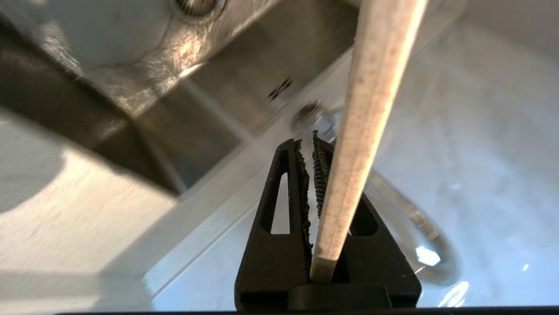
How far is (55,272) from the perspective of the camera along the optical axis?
0.353 meters

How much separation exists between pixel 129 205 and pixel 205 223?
17.6cm

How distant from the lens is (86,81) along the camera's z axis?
1.428ft

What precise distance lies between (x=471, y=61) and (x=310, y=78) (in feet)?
1.142

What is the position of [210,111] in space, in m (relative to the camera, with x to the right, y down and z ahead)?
(-0.126, -0.086, 0.514)

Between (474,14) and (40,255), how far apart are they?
852 mm

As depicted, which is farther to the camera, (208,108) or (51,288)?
(208,108)

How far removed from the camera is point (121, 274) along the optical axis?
0.454 m

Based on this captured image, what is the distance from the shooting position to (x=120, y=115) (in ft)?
1.620

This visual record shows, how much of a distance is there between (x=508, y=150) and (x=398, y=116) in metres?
0.193

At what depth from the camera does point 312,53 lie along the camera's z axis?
20.58 inches

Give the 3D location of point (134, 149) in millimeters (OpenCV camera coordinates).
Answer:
(-234, -15, 452)

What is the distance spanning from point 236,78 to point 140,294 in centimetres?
41.5

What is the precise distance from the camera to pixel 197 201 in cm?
47.3

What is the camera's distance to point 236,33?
562 mm

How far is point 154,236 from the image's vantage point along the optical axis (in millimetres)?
449

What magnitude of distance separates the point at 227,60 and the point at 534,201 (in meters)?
0.588

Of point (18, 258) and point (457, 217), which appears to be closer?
point (18, 258)

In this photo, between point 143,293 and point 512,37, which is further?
point 512,37

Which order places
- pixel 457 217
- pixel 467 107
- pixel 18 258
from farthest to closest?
pixel 467 107
pixel 457 217
pixel 18 258

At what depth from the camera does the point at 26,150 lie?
0.792 feet

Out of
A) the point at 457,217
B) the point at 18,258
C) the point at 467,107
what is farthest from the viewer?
the point at 467,107

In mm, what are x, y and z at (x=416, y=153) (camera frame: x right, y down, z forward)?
(250, -9, 508)
